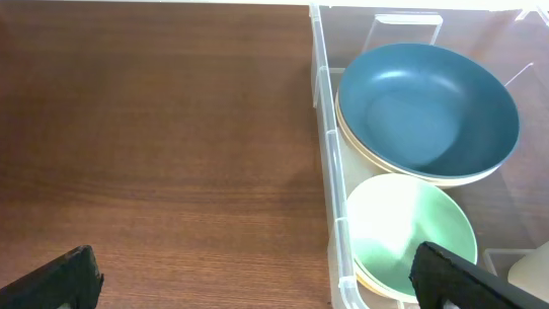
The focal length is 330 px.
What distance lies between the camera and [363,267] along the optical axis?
11.49 inches

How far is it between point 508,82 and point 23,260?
0.624 meters

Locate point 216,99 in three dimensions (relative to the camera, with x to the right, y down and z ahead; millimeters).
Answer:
(-87, -81, 485)

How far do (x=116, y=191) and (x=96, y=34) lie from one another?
0.325 metres

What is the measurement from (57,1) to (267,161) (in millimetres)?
544

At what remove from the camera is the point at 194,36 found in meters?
0.560

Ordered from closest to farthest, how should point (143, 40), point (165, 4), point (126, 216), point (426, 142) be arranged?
point (126, 216)
point (426, 142)
point (143, 40)
point (165, 4)

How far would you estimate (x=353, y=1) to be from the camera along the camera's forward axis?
2.022ft

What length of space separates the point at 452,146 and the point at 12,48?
699 mm

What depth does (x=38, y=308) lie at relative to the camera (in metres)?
0.069

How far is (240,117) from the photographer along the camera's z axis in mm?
468

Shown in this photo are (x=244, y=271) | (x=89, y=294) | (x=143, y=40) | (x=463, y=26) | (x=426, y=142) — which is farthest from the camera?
(x=143, y=40)

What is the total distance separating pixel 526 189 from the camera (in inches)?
16.62

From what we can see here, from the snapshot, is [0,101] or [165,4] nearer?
[0,101]

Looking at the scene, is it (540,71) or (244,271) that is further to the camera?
(540,71)

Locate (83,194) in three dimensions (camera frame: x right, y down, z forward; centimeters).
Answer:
(-23.5, 4.9, 39.4)

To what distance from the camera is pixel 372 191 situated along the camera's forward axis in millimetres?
350

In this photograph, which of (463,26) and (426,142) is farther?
(463,26)

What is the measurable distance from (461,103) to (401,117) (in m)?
0.077

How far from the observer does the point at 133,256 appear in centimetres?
35.7

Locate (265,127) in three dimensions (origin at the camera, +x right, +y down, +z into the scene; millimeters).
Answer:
(-12, -38, 460)

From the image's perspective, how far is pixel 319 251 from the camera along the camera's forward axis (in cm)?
37.0

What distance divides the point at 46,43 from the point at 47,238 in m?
0.365
